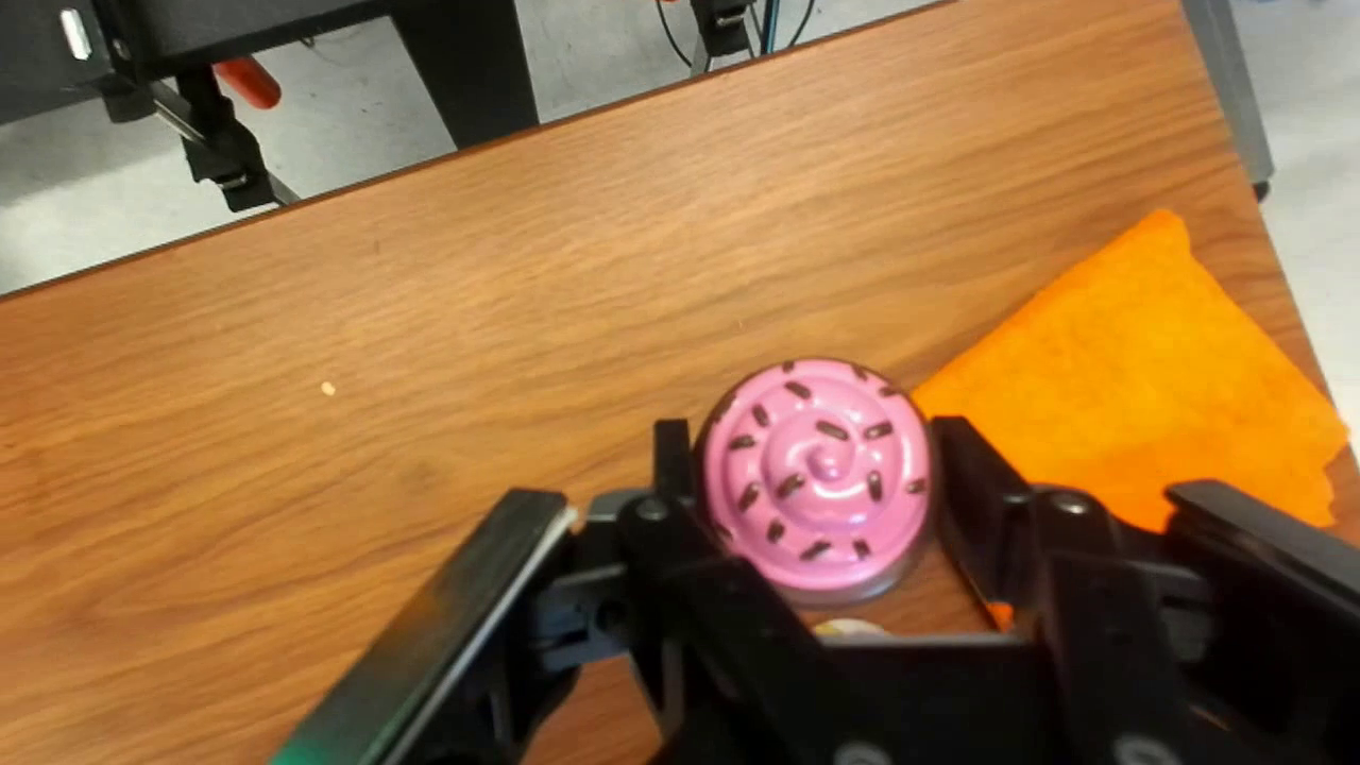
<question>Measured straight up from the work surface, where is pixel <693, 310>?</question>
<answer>About 0.0 centimeters.</answer>
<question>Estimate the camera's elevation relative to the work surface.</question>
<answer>About 31.4 centimeters.</answer>
